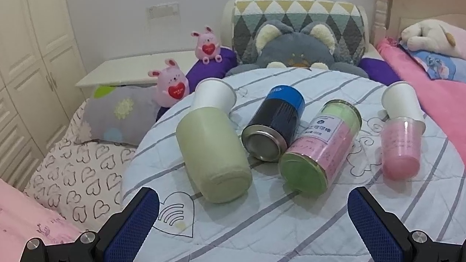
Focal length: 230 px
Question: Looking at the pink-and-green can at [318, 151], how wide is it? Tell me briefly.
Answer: 6.1 cm, roughly.

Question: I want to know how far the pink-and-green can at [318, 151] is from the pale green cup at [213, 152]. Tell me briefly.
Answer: About 11.1 cm apart.

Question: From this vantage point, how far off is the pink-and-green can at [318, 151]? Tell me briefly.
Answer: 23.0 cm or so.

